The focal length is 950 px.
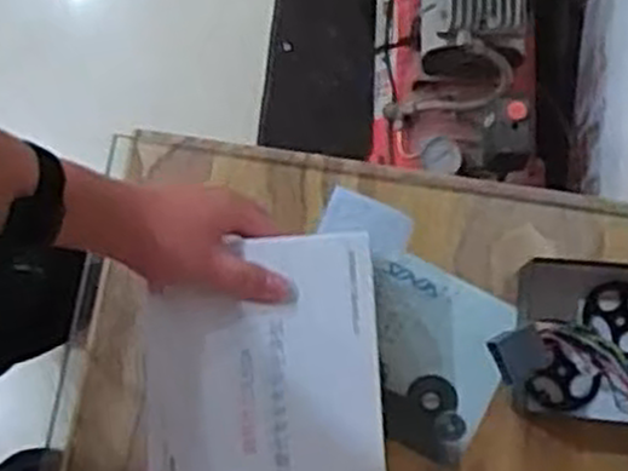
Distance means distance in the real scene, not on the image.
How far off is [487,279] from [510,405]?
104 millimetres

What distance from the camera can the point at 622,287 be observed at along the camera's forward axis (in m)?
0.775

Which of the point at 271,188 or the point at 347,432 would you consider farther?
the point at 271,188

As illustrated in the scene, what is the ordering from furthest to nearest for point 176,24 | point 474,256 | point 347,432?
point 176,24, point 474,256, point 347,432

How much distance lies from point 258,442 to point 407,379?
0.149 m

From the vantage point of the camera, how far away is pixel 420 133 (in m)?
1.267

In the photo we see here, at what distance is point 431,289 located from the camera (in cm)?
79.2

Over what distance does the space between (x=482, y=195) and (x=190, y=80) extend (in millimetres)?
1081

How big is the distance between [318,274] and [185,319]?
0.102m

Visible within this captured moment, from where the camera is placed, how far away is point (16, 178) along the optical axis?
0.556 m

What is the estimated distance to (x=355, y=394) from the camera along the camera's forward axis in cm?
69.2

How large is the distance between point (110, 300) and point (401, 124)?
570 mm

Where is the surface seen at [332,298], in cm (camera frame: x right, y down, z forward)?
(1.4, 4.5, 69.7)

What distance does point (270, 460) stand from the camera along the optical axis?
2.266 feet

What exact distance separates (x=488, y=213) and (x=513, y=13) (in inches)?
14.55

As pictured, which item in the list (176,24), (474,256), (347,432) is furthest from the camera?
(176,24)

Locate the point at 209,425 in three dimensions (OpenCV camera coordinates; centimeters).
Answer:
(-7.3, 13.5, 69.6)

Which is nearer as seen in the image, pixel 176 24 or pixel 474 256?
pixel 474 256

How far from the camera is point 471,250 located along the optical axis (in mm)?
793

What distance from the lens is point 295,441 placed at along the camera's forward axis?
691mm

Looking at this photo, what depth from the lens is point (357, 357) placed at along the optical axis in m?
0.694

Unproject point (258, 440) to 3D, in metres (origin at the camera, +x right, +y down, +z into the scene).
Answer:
(-0.039, 0.145, 0.693)
